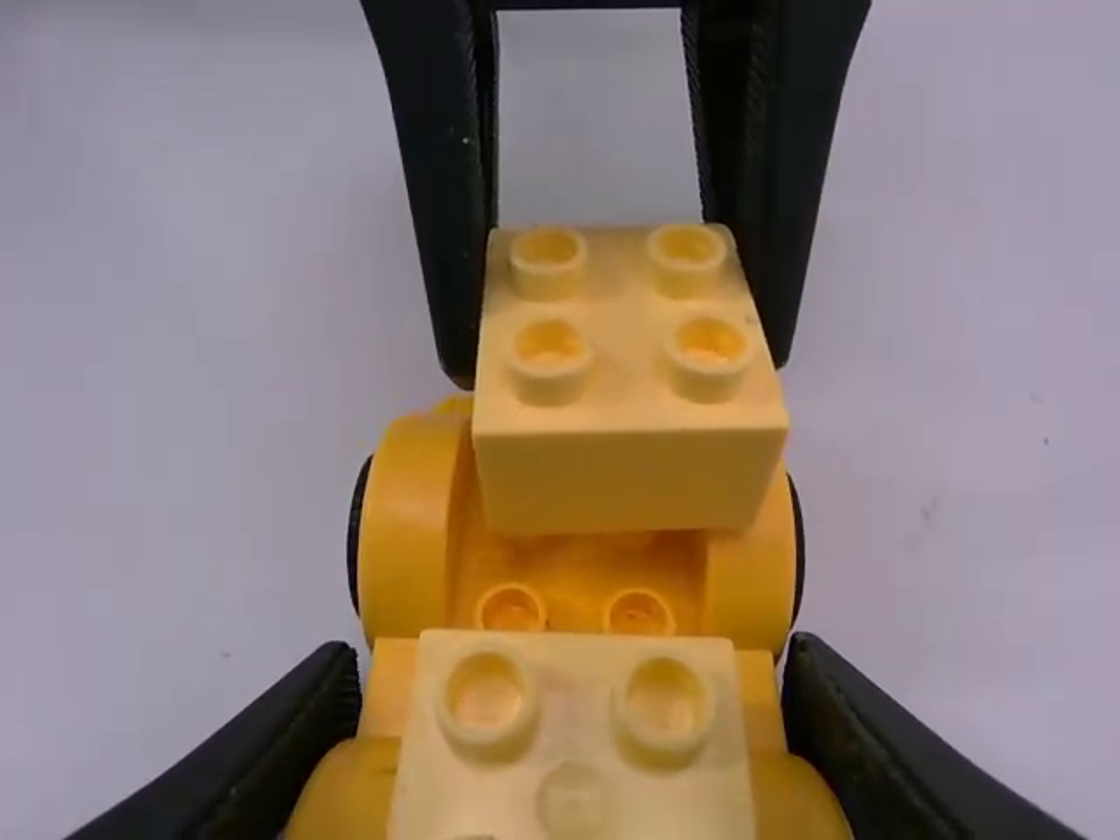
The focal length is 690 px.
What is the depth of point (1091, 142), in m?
0.217
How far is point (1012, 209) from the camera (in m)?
0.193
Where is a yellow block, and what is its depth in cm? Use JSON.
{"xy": [629, 478], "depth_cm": 7.2}
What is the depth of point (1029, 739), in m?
0.105
